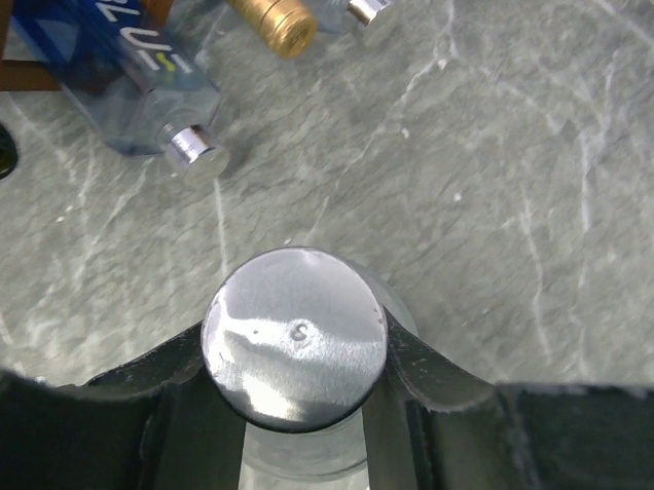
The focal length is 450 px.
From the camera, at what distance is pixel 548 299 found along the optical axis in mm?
318

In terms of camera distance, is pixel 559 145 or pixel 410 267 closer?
pixel 410 267

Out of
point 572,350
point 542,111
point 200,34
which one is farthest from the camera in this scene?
point 200,34

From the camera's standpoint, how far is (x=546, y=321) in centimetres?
31.4

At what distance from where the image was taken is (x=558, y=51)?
0.38m

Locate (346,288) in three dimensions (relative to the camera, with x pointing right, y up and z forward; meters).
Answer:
(0.003, -0.008, 0.080)

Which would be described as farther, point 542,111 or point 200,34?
point 200,34

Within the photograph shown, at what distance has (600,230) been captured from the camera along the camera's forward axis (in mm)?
332

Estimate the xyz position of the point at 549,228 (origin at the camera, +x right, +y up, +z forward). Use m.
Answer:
(0.168, 0.012, 0.333)

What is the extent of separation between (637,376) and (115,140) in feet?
1.25

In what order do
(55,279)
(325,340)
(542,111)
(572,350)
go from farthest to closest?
(542,111), (55,279), (572,350), (325,340)

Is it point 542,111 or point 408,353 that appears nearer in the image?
point 408,353

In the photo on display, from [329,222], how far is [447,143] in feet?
0.38

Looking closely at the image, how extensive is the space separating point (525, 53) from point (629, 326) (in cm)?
23.5

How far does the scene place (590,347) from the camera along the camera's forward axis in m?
0.31

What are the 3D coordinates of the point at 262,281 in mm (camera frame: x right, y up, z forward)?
(-12, -7, 80)

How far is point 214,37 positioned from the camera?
0.39 m

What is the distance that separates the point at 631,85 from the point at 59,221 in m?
0.48

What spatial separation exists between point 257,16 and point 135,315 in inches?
8.65

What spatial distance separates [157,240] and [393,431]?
301 mm

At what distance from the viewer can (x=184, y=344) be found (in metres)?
0.10

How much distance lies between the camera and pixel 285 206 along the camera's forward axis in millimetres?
343

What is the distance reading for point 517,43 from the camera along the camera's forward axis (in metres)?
0.38
